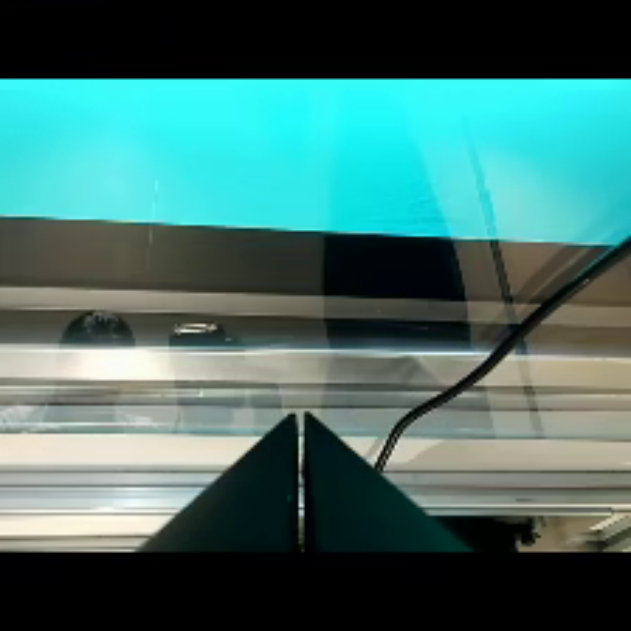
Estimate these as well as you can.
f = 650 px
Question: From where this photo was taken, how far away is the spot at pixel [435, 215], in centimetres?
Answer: 28.5

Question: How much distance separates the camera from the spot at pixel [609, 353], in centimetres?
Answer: 39.6

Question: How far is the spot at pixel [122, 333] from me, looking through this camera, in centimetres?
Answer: 38.8

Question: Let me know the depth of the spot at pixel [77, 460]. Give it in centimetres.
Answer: 44.5

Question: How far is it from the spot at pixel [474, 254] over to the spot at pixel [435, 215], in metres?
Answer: 0.057

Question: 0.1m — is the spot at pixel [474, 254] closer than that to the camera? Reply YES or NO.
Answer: NO

